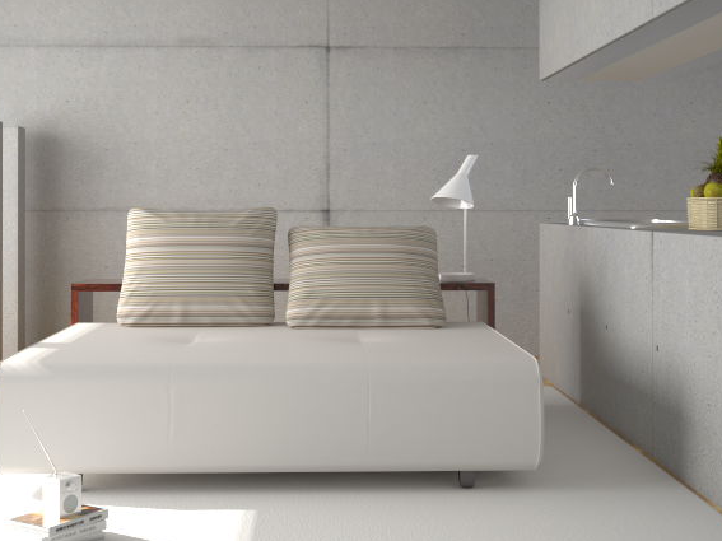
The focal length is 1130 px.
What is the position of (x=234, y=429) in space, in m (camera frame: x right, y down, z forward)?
(-0.49, 0.62, 4.41)

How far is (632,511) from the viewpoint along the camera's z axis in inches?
166

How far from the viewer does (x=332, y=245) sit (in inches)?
229

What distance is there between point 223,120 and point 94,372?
418 centimetres

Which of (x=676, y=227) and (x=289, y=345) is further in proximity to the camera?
(x=676, y=227)

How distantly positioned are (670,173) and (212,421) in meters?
5.16

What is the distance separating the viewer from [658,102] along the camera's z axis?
8.42 metres

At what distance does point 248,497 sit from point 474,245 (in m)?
4.34

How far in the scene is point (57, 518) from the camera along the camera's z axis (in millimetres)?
3750

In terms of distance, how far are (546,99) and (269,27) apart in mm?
2144

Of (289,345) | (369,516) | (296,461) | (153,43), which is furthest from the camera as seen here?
(153,43)

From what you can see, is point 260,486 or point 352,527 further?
point 260,486

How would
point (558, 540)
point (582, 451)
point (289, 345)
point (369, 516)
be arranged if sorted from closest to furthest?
1. point (558, 540)
2. point (369, 516)
3. point (289, 345)
4. point (582, 451)

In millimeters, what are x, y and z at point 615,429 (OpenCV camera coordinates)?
(1274, 793, 5708)

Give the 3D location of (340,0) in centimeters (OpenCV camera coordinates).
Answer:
(-15, -201, 827)

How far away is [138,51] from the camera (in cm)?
824

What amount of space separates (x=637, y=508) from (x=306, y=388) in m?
1.32

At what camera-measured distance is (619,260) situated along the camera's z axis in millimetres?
5586

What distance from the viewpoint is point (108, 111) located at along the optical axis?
8.25 m

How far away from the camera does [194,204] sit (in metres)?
8.32

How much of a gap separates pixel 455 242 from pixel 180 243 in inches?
122

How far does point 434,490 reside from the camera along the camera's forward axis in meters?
4.52

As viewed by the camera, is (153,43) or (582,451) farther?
(153,43)
